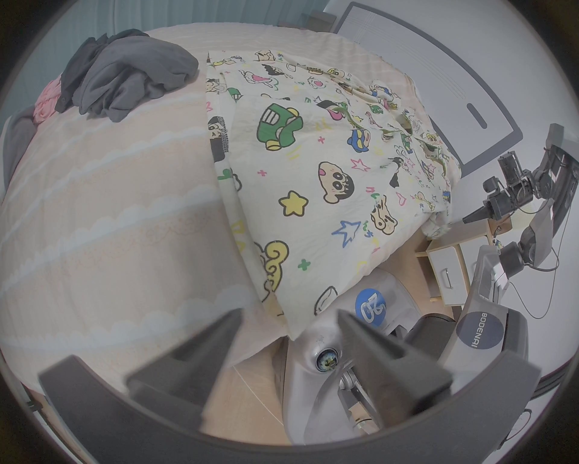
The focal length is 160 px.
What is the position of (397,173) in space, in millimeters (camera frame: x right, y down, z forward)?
(167, -91, 201)

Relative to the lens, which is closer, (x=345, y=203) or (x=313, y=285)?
(x=313, y=285)

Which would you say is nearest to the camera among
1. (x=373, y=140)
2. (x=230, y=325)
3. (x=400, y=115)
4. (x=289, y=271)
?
(x=230, y=325)

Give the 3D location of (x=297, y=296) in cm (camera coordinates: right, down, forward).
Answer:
(0.6, 4.5, 10.4)

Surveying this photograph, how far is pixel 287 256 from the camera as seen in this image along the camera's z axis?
0.112m

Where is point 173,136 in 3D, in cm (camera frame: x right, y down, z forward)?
(-11.1, -9.2, 11.4)

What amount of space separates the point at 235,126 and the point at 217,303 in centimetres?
15.3

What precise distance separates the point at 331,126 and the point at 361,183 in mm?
78

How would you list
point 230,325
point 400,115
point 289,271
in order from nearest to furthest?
1. point 230,325
2. point 289,271
3. point 400,115

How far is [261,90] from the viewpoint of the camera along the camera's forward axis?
15.9cm

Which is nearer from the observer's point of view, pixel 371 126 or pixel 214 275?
pixel 214 275

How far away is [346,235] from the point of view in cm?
13.1

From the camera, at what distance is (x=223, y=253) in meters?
0.102

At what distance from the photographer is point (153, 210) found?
0.303ft

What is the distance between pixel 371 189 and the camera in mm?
154

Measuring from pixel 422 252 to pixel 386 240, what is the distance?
925 millimetres

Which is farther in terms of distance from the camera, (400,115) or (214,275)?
(400,115)

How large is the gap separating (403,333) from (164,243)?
0.546 metres

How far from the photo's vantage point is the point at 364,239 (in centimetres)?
14.4

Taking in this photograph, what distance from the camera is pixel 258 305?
0.102 metres

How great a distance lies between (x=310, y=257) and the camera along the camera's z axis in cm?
11.5

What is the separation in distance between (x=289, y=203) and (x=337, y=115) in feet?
0.422
